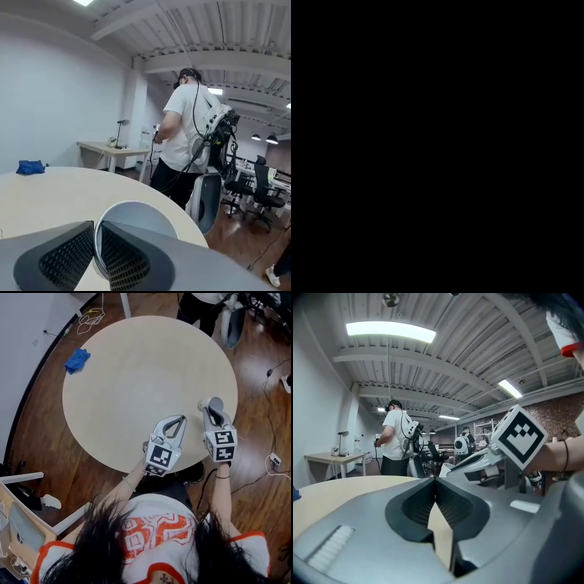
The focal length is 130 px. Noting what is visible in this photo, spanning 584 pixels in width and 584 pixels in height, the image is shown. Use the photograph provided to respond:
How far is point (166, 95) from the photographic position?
15.993 ft

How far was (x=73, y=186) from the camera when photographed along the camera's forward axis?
1.715ft

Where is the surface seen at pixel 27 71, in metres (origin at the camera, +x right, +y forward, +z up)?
(-1.522, 1.175, 1.155)

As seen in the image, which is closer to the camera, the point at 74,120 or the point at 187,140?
the point at 187,140

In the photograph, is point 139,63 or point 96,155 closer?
point 96,155

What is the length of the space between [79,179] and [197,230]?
0.62 m

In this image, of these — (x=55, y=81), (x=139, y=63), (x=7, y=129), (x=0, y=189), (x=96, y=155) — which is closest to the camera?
(x=0, y=189)

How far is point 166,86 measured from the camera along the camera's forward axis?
4.76 meters

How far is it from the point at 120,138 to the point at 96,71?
5.159 ft

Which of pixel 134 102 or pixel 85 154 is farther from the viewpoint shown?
pixel 134 102

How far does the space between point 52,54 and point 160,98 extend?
363.4 cm

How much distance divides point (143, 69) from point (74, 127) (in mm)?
2319

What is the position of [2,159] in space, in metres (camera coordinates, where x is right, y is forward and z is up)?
(-1.913, 0.989, -0.124)

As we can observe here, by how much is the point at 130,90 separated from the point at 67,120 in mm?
1730

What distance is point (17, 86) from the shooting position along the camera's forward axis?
1.08 m

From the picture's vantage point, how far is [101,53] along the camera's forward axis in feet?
7.27

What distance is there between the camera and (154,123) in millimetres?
4375

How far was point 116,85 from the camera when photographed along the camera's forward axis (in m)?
2.70

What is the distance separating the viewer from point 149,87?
12.771ft

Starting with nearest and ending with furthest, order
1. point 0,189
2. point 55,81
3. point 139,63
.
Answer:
point 0,189, point 55,81, point 139,63

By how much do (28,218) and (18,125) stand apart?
5.740 feet

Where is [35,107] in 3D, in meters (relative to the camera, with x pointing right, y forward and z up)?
(-1.529, 1.365, 0.631)

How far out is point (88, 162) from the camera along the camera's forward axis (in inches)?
93.16
